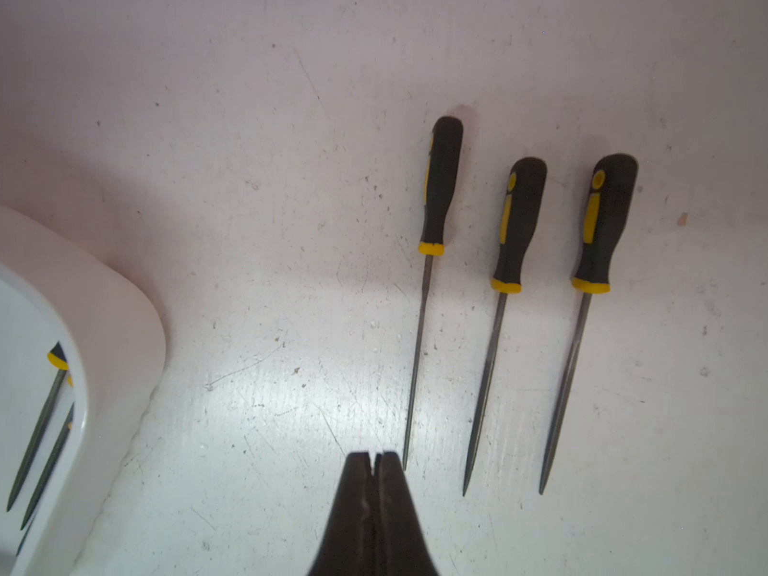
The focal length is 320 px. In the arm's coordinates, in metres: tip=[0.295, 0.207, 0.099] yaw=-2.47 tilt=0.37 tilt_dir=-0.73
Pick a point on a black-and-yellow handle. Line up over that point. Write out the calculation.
Black-and-yellow handle: pixel (617, 169)
Spot straight below the gripper: (391, 365)
Error right in the image ≈ 0.104 m
Error up in the image ≈ 0.097 m
Image right, in the arm's axes = (cos(yaw), sin(yaw)) = (cos(-2.47), sin(-2.47)) = (-0.783, -0.622)
Image up, in the arm's axes = (-sin(yaw), cos(yaw)) = (0.622, -0.783)
Move = error right · image right + error up · image up = 0.104 · (-0.783, -0.622) + 0.097 · (0.622, -0.783) = (-0.021, -0.141) m
Target = tip + move = (0.295, 0.207) + (-0.021, -0.141) = (0.274, 0.066) m
Length of the move = √((-0.021)² + (-0.141)²) = 0.143 m
Lined up before moving (within 0.02 m)? 0.143 ≥ 0.02, so no
